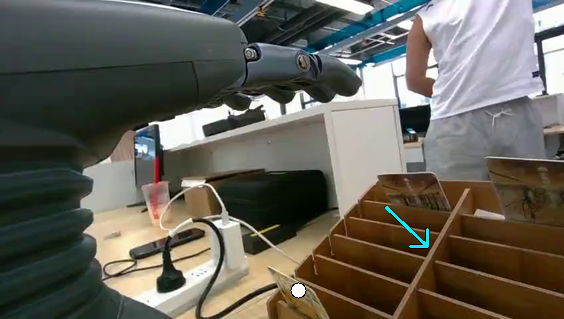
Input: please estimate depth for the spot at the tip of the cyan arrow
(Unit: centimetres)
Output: Around 25.8 centimetres.
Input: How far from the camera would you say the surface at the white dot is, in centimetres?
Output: 21.8 centimetres.
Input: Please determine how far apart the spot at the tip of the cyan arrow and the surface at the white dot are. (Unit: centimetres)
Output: Around 12.6 centimetres, point to point.
